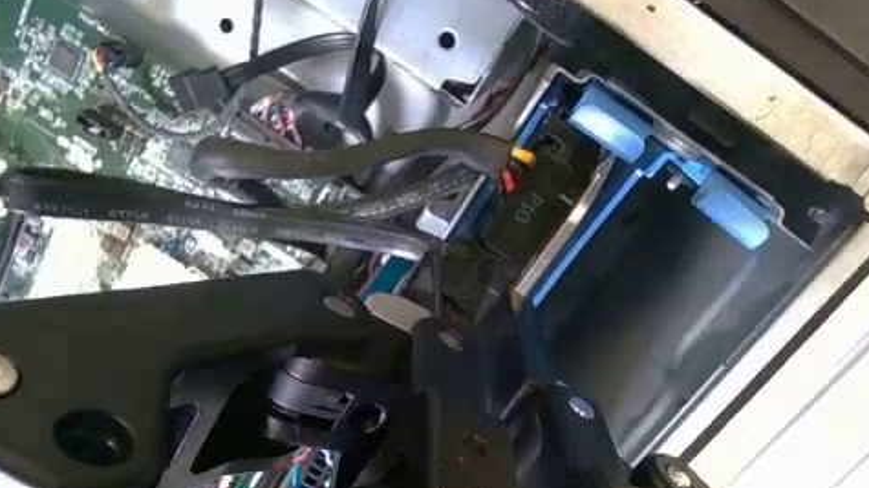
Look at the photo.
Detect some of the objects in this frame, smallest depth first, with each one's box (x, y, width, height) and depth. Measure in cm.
black power connector: [168, 66, 63, 47], 26.6 cm
black sleeved cable: [221, 33, 165, 55], 27.2 cm

